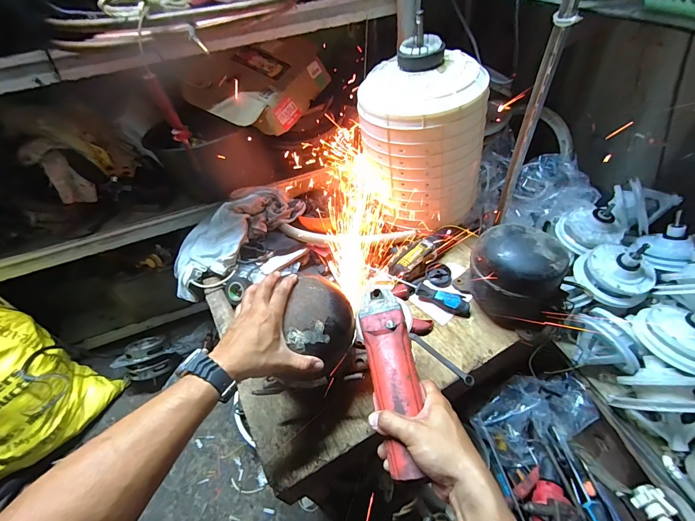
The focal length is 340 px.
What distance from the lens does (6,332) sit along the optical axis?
2.553 feet

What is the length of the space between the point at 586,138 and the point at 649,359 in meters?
0.773

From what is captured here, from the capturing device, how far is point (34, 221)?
30.41 inches

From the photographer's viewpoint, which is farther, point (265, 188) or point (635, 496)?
point (265, 188)

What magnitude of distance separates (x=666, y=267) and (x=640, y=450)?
0.368 m

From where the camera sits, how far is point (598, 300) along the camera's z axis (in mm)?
753

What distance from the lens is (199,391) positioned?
386 mm

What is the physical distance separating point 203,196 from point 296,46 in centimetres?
44.7

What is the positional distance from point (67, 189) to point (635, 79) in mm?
1541

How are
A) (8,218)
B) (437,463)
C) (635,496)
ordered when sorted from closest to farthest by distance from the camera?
(437,463) → (635,496) → (8,218)

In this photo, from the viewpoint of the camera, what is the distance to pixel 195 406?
1.234ft

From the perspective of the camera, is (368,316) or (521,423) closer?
(368,316)

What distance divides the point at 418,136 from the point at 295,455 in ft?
2.026

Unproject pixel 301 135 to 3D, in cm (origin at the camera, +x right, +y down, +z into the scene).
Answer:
(-11.9, -32.3, 86.8)

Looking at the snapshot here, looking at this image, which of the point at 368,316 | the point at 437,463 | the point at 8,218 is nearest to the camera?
the point at 437,463

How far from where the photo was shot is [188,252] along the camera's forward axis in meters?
0.809

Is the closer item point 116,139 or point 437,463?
point 437,463

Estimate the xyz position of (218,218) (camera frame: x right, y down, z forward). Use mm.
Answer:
(-316, -102, 822)

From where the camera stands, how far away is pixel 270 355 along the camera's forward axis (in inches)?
17.77

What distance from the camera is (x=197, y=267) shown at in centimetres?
77.3

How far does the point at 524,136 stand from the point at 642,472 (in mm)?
644

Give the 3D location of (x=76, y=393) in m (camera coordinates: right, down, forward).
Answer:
(-0.719, 0.352, 0.891)

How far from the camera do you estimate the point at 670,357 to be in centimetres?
61.0
